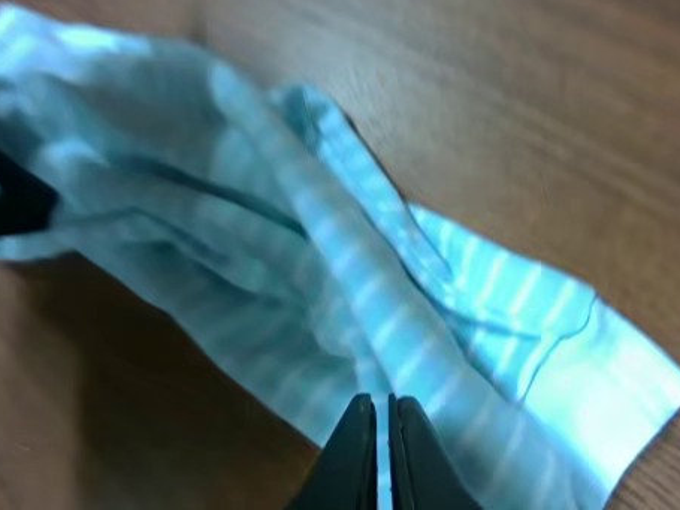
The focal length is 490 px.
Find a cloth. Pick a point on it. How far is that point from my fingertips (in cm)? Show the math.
Where the fingertips would meet: pixel (392, 417), depth ≈ 9.5 cm
Cloth: pixel (340, 293), depth ≈ 15.1 cm
Ahead = object depth - fingertip depth = 15.1 - 9.5 = 5.6 cm
Right of the fingertips ≈ -1.6 cm
Down from the fingertips ≈ -1.8 cm
Total distance = √(ahead² + right² + down²) = √(5.6² + (-1.6)² + (-1.8)²) = 6.1 cm
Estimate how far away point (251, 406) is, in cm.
16.4
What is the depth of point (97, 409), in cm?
18.4
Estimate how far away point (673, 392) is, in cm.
12.5
